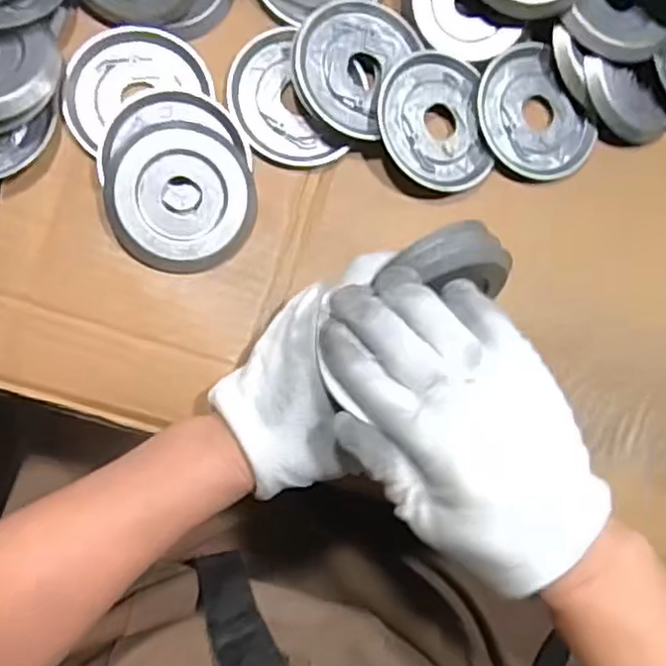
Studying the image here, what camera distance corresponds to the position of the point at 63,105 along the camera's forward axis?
1.267 ft

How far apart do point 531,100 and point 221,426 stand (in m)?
0.290

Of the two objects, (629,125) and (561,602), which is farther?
(629,125)

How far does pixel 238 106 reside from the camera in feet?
1.318

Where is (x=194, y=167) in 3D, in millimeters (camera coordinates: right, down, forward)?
(-81, -97, 386)

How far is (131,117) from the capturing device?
38.7 cm

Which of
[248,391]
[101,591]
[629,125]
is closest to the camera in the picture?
[101,591]

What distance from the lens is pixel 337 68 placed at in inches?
15.76

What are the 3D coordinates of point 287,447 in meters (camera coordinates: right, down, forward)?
(-0.023, 0.059, 0.336)

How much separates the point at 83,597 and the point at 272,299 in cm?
19.0

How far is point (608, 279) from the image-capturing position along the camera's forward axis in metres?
0.432

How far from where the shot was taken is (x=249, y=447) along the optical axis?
33.3 cm

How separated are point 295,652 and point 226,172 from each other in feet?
0.958

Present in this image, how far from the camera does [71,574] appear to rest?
0.301 metres

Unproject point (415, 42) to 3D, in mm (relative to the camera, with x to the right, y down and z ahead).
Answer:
(53, -186, 419)

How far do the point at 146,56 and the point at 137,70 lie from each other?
0.035 feet

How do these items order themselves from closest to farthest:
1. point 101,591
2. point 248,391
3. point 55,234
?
point 101,591, point 248,391, point 55,234

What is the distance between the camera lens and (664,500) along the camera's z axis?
1.410ft

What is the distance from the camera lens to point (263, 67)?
0.409 m

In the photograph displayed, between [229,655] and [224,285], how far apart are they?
208 mm

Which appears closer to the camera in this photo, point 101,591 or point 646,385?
point 101,591

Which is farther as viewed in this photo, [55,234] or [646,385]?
[646,385]

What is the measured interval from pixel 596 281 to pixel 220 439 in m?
0.265
